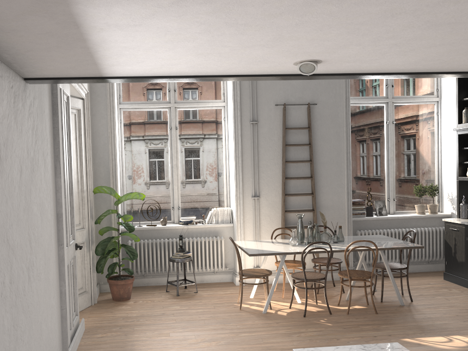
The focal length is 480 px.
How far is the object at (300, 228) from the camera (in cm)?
656.4
